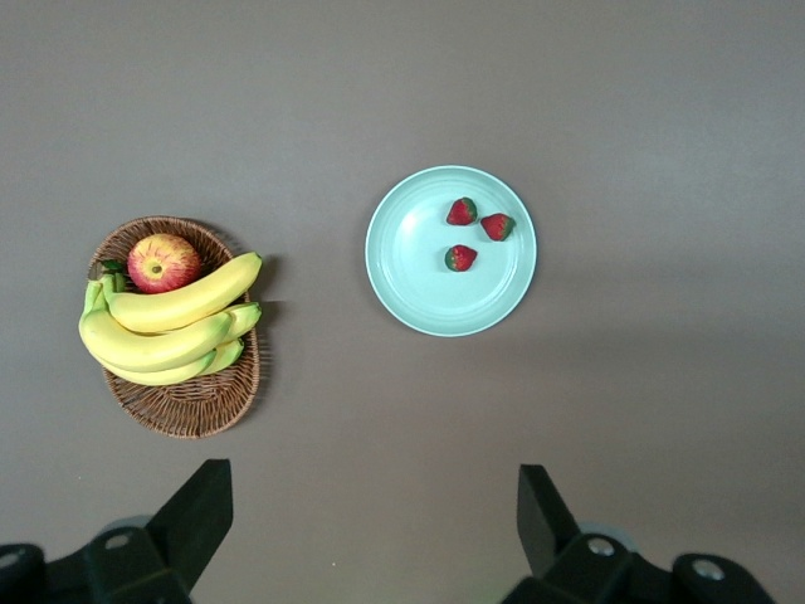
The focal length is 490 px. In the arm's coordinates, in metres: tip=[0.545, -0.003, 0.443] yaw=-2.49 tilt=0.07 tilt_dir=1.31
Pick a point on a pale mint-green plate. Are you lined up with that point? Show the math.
Pale mint-green plate: at (437, 301)
Where the gripper would land: (417, 311)
Offset right in the image ≈ 0.024 m
Offset up in the image ≈ 0.012 m
Image right, in the arm's axes = (cos(yaw), sin(yaw)) = (cos(-2.49), sin(-2.49)) = (-0.795, -0.606)
Image up, in the arm's axes = (-sin(yaw), cos(yaw)) = (0.606, -0.795)
Move = offset right × image right + offset up × image up = 0.024 × (-0.795, -0.606) + 0.012 × (0.606, -0.795) = (-0.012, -0.024) m
Target = tip + move = (0.545, -0.003) + (-0.012, -0.024) = (0.533, -0.027) m
Length of the move = √((-0.012)² + (-0.024)²) = 0.027 m
Lined up (within 0.02 m)? 0.027 ≥ 0.02, so no
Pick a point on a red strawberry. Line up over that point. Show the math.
Red strawberry: at (459, 257)
Where the gripper would land: (417, 311)
Offset right in the image ≈ 0.050 m
Offset up in the image ≈ 0.066 m
Image right, in the arm's axes = (cos(yaw), sin(yaw)) = (cos(-2.49), sin(-2.49)) = (-0.795, -0.606)
Image up, in the arm's axes = (-sin(yaw), cos(yaw)) = (0.606, -0.795)
Move = offset right × image right + offset up × image up = 0.050 × (-0.795, -0.606) + 0.066 × (0.606, -0.795) = (0.000, -0.083) m
Target = tip + move = (0.545, -0.003) + (0.000, -0.083) = (0.545, -0.086) m
Length of the move = √(0.000² + (-0.083)²) = 0.083 m
Lined up already (within 0.02 m)? 0.083 ≥ 0.02, so no
